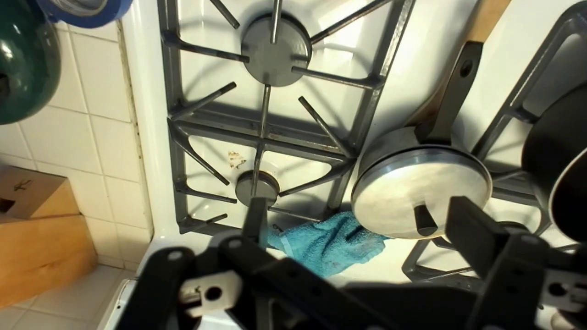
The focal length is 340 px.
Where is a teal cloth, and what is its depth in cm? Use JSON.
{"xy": [333, 250], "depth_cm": 49.4}
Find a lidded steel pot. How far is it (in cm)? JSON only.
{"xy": [403, 196], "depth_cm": 37.3}
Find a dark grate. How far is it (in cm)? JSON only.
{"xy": [171, 77], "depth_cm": 41.4}
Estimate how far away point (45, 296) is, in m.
0.60
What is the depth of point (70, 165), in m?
0.52
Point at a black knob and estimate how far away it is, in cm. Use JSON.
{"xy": [425, 222], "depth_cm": 36.6}
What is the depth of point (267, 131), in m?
0.44
